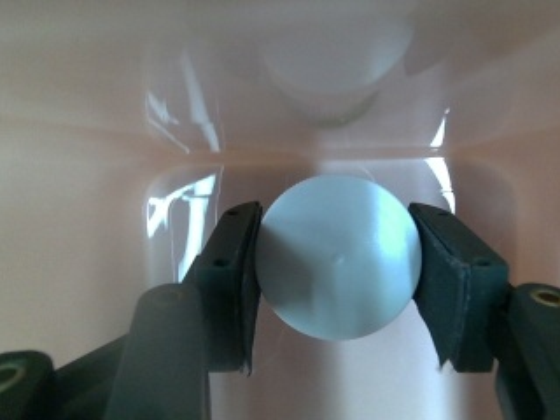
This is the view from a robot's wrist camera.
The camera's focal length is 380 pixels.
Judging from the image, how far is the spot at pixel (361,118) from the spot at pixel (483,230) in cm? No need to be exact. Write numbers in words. six centimetres
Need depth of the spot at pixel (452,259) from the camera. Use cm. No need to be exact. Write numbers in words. seven centimetres
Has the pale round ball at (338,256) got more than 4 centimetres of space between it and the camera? yep
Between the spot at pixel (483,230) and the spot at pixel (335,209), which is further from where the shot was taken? the spot at pixel (483,230)
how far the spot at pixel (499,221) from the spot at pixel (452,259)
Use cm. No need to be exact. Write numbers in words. eight centimetres
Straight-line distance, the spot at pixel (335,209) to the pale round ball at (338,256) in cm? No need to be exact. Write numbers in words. one centimetre
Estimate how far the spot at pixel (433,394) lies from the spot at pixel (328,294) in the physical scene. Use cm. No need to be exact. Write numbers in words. nine centimetres
